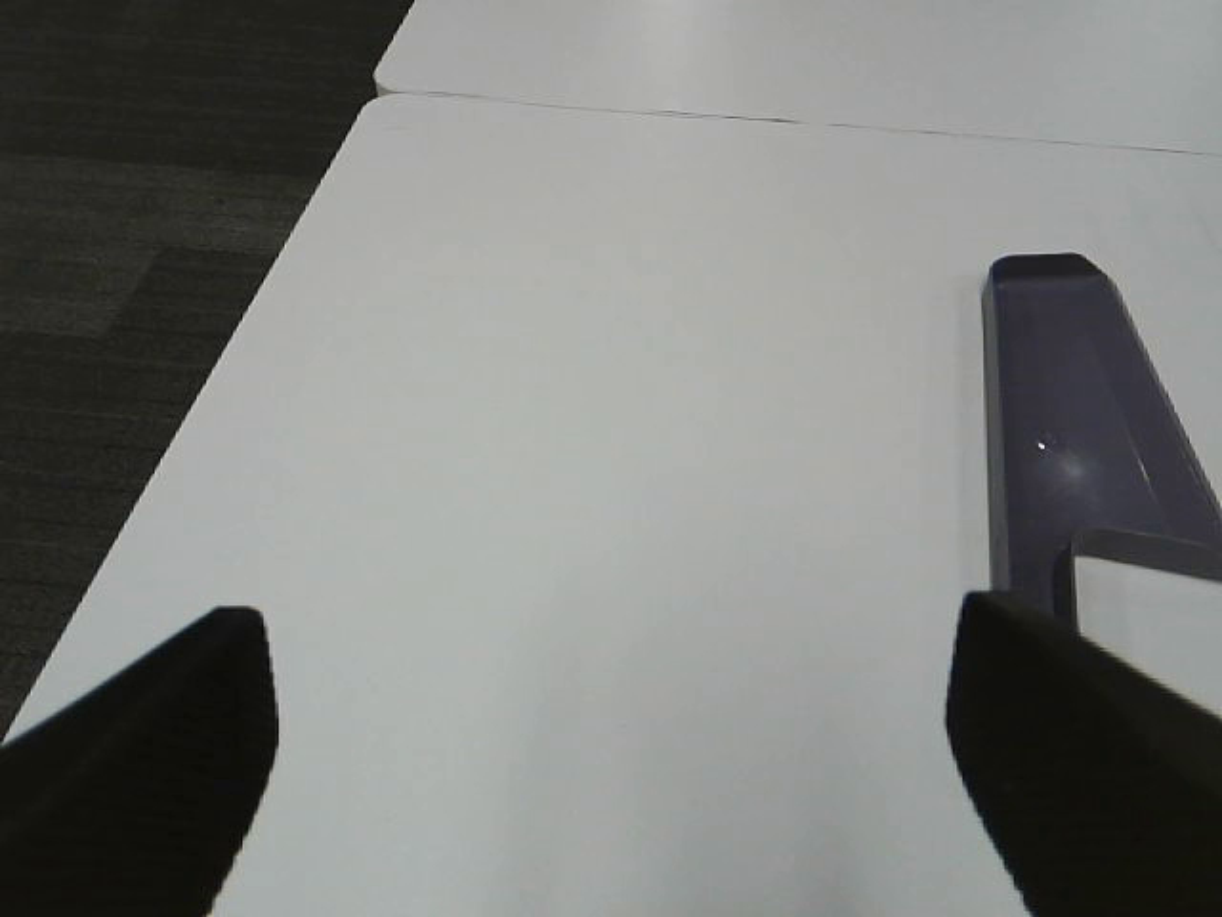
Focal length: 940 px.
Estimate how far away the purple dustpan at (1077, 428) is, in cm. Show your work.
Physical span ≈ 10.0 cm
Edges: (990, 431), (1181, 425)
Span in pixels = sqrt((1181 - 990)^2 + (431 - 425)^2) = 191 px
Distance from the camera = focal length * physical span / span in pixels = 940 * 10.0 / 191 = 49.2 cm
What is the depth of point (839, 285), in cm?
56.4
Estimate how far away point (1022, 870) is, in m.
0.105
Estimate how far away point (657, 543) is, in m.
0.437
